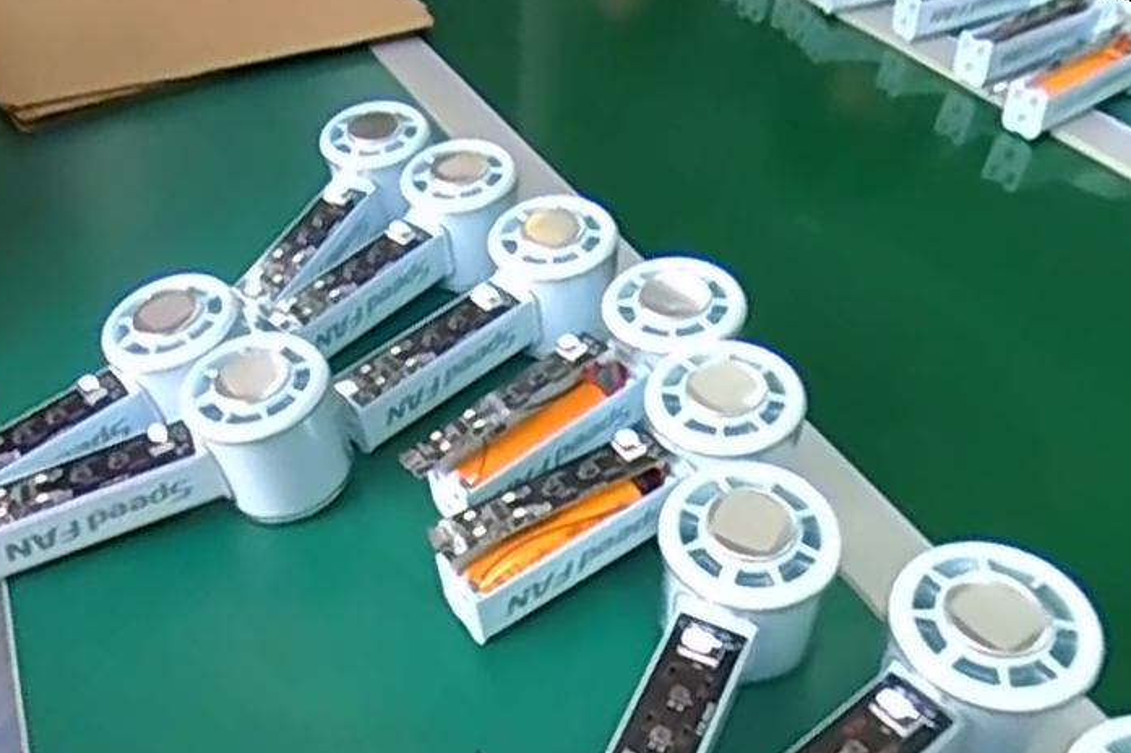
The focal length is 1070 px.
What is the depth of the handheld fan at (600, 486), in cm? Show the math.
Opposite edges: (441, 591), (792, 367)
Actual size ≈ 15.6 cm
Apparent size = √((792 − 441)² + (591 − 367)²) = 416 px
Depth = focal length × actual size / apparent size = 1070 × 15.6 / 416 = 40.1 cm
